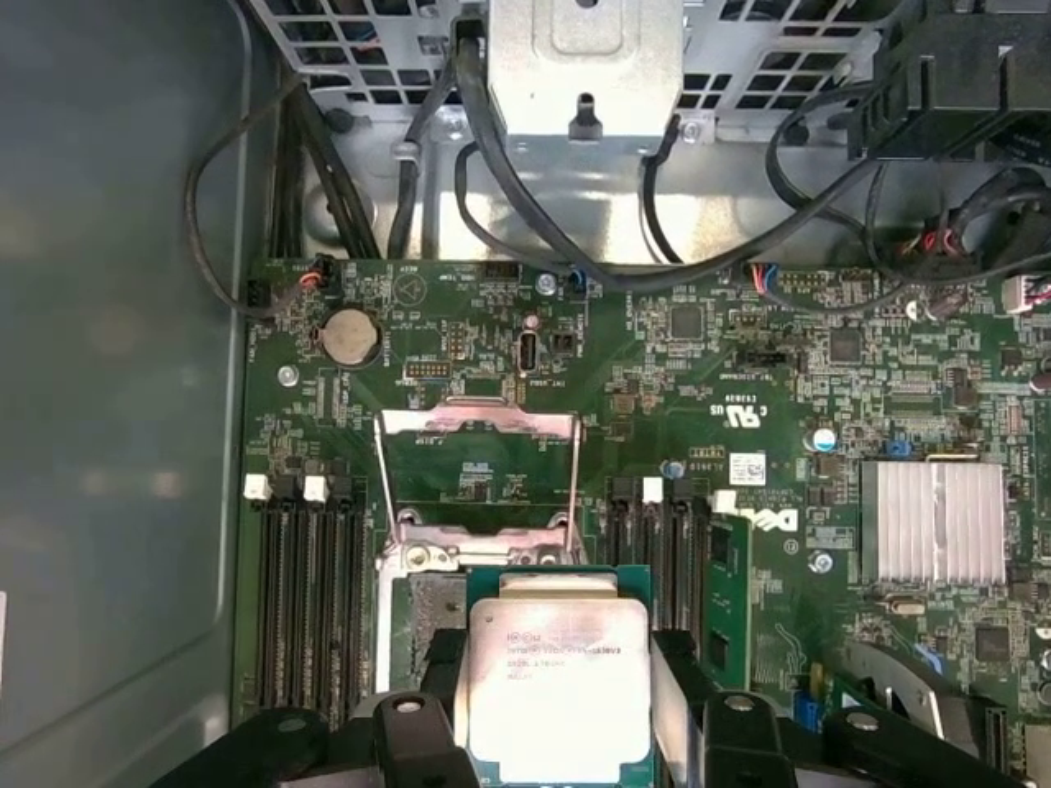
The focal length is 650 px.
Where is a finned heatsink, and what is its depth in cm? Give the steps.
Location: (935, 521)
Opposite edges: (862, 522), (1004, 522)
Apparent span = 1004 - 862 = 142 px
True span ~ 4.7 cm
Depth = focal length * true span / apparent span = 650 * 4.7 / 142 = 21.5 cm
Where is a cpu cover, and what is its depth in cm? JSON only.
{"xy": [478, 417], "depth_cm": 23.4}
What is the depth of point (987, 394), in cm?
23.5
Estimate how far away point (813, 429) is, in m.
0.234
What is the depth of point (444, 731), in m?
0.099
